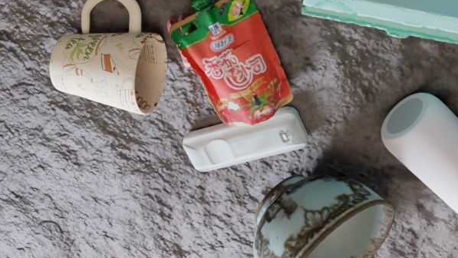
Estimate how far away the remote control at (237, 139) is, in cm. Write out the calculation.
Opposite edges: (186, 154), (303, 124)
True size across the line of sight ≈ 12.9 cm
Apparent size = √((303 − 186)² + (154 − 124)²) = 121 px
Focal length ≈ 700 px
Distance = focal length × true size ÷ apparent size = 700 × 12.9 ÷ 121 = 74.6 cm
